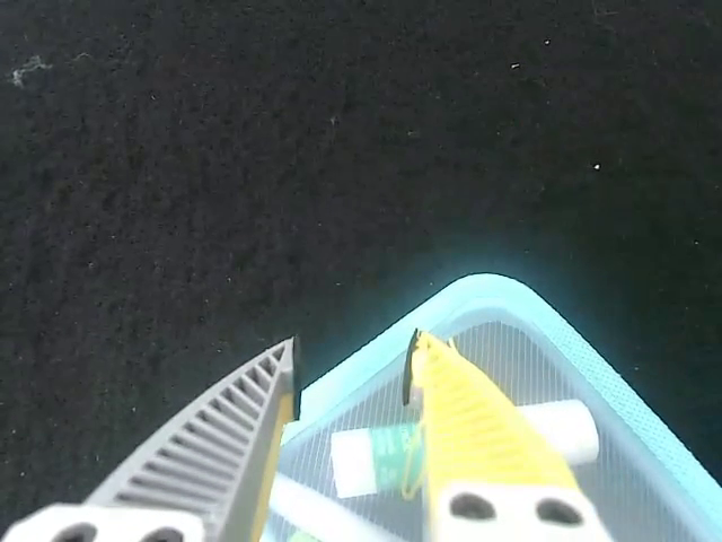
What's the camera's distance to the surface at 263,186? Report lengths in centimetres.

22.4

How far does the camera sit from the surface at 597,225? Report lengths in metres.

0.209

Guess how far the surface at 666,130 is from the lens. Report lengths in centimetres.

22.2

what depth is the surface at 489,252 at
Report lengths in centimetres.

20.7

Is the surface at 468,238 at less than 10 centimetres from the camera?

No

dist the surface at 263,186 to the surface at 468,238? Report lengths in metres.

0.090

